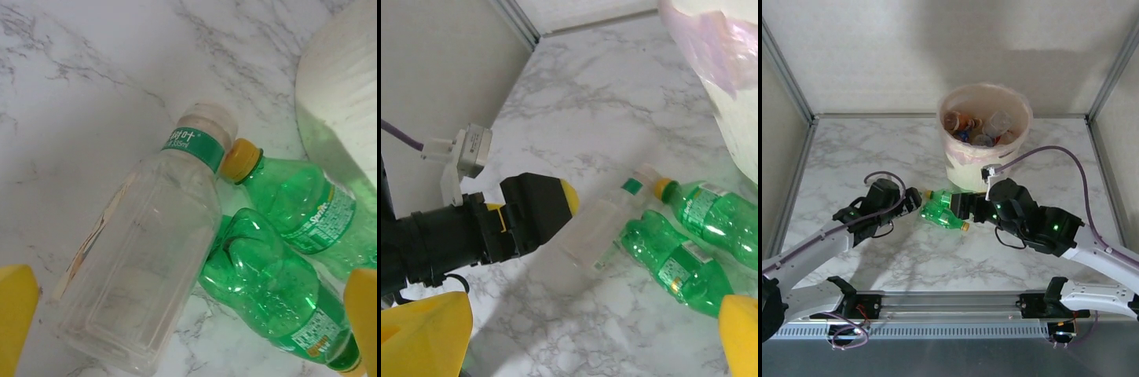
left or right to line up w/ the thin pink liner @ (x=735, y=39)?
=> right
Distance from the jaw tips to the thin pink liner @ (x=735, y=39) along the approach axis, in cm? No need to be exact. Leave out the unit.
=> 10
